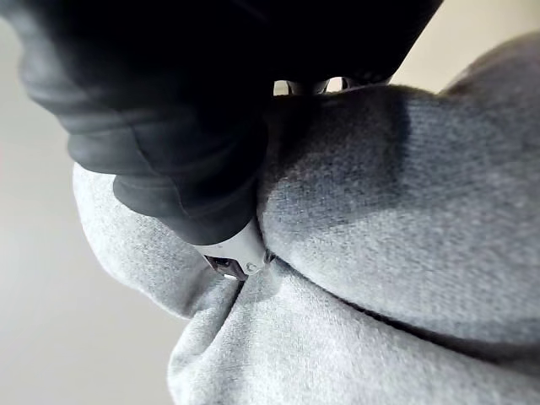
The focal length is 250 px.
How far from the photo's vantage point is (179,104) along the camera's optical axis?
4.7 cm

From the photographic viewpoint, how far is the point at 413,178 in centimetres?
6.6

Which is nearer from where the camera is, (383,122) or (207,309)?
(383,122)

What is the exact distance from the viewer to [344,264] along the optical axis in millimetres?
73

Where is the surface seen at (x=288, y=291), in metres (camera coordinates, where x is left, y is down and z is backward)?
(-0.009, 0.029, -0.092)

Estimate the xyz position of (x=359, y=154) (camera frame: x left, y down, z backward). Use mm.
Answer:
(-27, -16, -70)

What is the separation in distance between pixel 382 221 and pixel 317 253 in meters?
0.020

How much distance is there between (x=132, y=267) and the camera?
103mm

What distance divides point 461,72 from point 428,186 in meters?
0.030

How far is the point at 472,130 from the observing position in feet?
0.179

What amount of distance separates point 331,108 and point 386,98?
0.014m

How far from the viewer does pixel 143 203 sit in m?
0.068

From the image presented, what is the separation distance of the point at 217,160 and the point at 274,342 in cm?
7.3

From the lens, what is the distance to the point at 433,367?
2.54 inches

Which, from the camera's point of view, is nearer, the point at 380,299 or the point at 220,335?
the point at 380,299

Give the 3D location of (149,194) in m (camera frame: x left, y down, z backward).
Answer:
(0.029, -0.005, -0.066)

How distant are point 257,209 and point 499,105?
0.060m

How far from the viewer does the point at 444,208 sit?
0.061 m

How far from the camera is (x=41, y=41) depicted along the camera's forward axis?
0.124 feet

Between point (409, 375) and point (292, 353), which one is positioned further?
point (292, 353)
